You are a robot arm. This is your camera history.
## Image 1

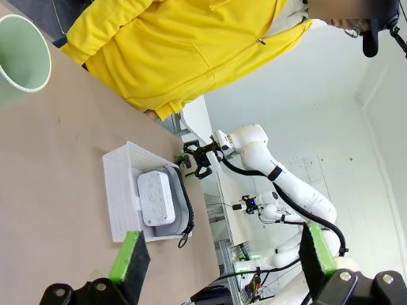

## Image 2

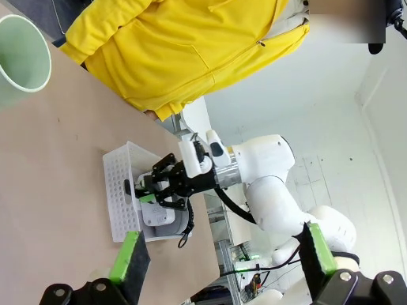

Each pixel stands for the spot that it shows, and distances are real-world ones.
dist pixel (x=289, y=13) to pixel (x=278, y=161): 1.4 feet
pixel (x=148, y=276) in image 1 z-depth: 2.1 feet
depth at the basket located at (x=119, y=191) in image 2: 1.9 feet
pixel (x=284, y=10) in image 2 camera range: 2.3 feet
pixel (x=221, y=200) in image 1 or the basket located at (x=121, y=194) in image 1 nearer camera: the basket located at (x=121, y=194) in image 1
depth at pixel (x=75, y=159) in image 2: 1.7 feet
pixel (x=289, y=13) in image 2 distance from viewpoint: 2.3 feet
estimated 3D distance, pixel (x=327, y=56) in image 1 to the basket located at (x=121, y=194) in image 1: 10.0 feet
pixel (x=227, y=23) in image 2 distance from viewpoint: 2.2 feet
